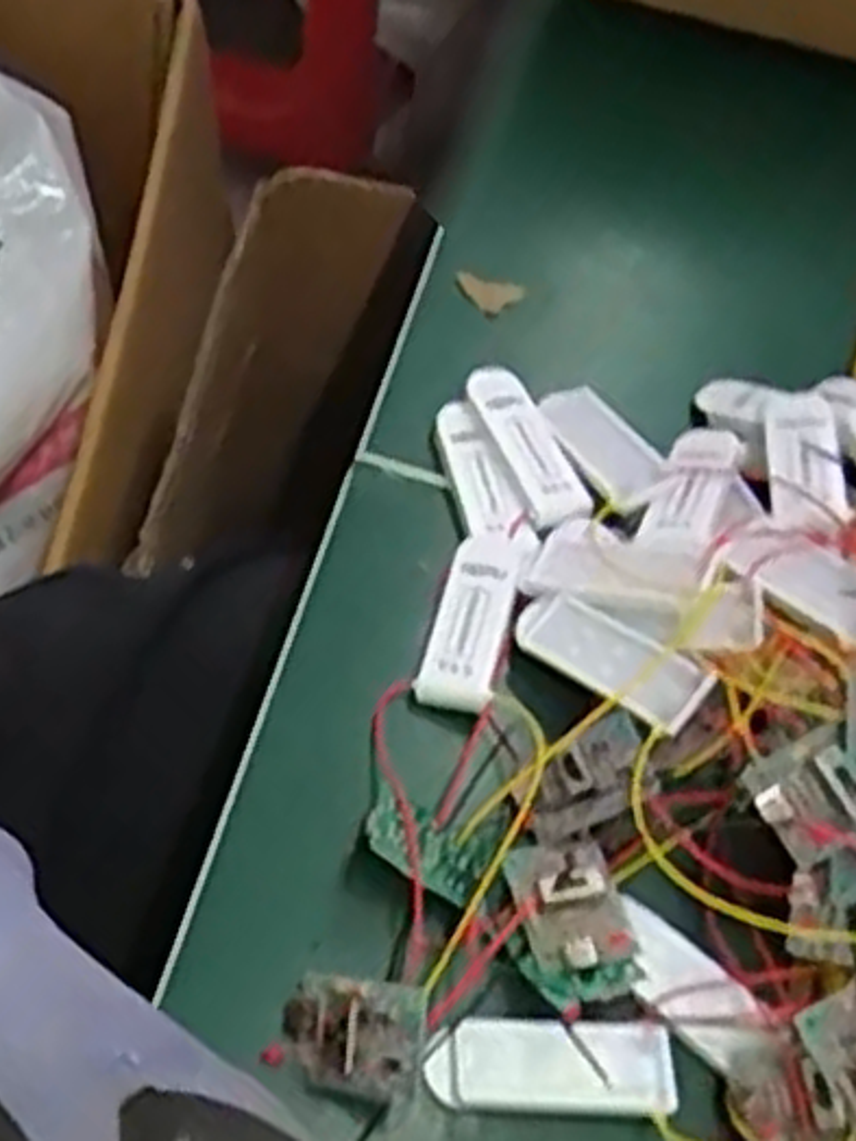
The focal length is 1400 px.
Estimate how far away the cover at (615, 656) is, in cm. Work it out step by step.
Endpoints: (523, 608), (698, 709)
Real size ≈ 5.5 cm
Size in the image = √((698 - 523)² + (709 - 608)²) = 202 px
Depth = focal length · real size / size in the image = 1400 · 5.5 / 202 = 38.1 cm
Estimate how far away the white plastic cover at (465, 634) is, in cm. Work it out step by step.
Endpoints: (497, 533), (447, 710)
Real size ≈ 5.3 cm
Size in the image = √((497 - 447)² + (710 - 533)²) = 184 px
Depth = focal length · real size / size in the image = 1400 · 5.3 / 184 = 40.3 cm
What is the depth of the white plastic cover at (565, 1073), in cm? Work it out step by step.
Endpoints: (421, 1065), (674, 1072)
Real size ≈ 6.1 cm
Size in the image = √((674 - 421)² + (1072 - 1065)²) = 253 px
Depth = focal length · real size / size in the image = 1400 · 6.1 / 253 = 33.8 cm
